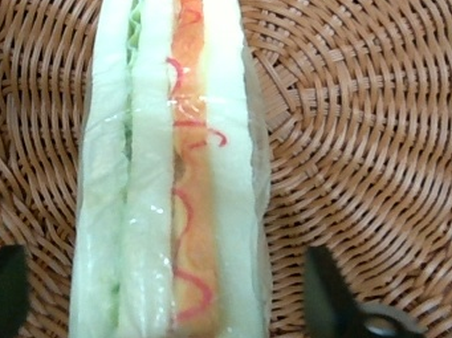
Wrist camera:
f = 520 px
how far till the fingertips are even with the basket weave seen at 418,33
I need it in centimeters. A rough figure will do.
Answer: 7 cm.
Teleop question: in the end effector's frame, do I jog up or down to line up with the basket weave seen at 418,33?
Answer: Up.
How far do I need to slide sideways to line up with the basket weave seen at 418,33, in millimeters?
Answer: 102 mm to the right.
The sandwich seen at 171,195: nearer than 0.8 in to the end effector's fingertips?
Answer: No.
